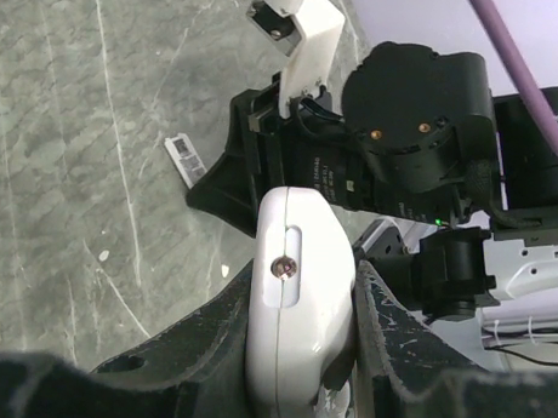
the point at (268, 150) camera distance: 0.321 meters.
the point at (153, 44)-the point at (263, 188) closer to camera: The point at (263, 188).
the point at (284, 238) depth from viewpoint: 0.107 meters.
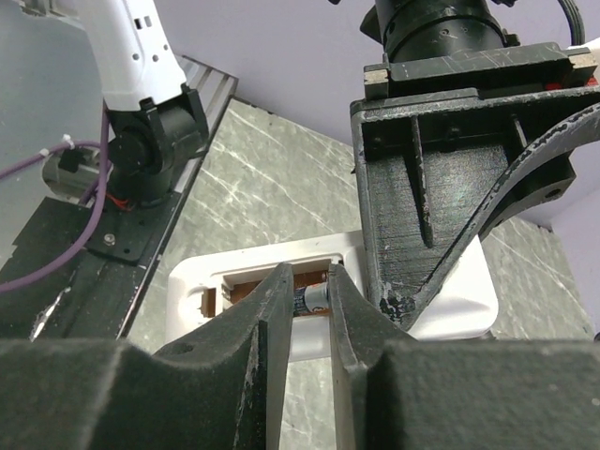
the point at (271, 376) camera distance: 0.091 meters.
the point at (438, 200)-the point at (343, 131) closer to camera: The point at (438, 200).
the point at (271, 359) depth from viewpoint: 0.091 meters.
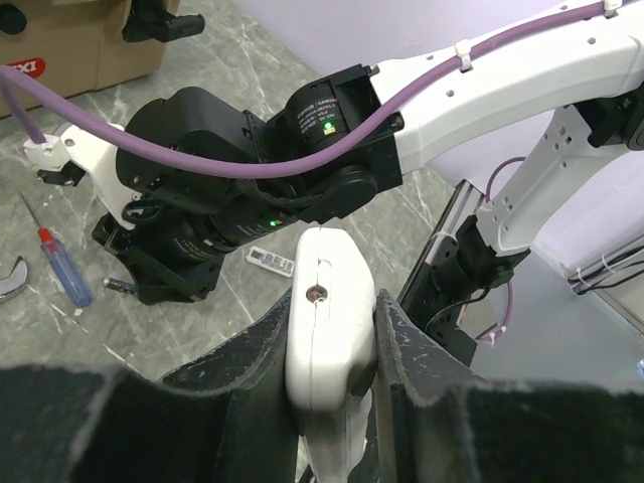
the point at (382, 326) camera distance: 0.105 meters.
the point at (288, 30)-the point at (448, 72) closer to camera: The point at (448, 72).
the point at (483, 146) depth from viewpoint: 0.781 meters.
